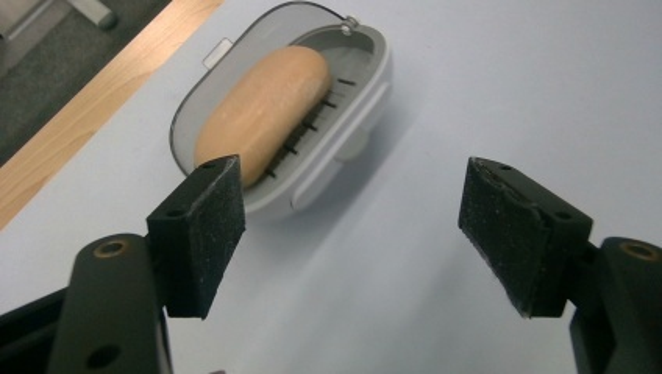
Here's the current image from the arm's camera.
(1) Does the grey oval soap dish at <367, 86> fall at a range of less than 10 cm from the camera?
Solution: No
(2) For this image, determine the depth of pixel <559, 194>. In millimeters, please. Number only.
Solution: 199
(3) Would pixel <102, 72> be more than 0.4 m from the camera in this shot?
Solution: No
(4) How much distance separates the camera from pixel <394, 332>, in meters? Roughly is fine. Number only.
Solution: 0.19
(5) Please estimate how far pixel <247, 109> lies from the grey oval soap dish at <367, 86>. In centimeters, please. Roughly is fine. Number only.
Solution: 6
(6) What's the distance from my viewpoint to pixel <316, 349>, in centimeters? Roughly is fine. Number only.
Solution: 19
